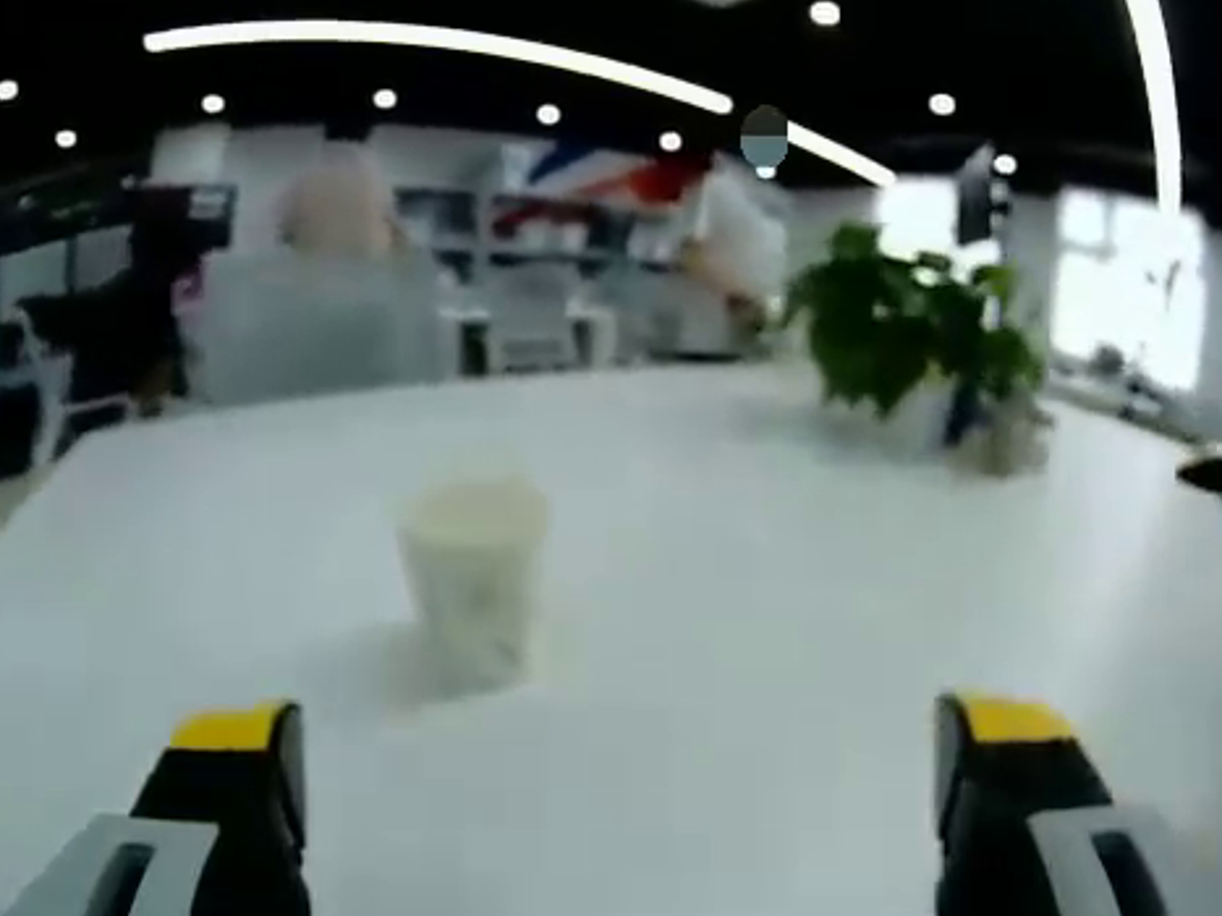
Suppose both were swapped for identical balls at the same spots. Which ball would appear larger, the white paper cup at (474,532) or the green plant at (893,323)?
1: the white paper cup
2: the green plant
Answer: 1
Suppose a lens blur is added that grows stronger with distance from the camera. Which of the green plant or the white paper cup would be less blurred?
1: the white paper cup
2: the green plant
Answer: 1
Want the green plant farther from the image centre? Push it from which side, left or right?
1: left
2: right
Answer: 1
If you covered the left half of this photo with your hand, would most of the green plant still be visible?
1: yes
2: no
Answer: 1
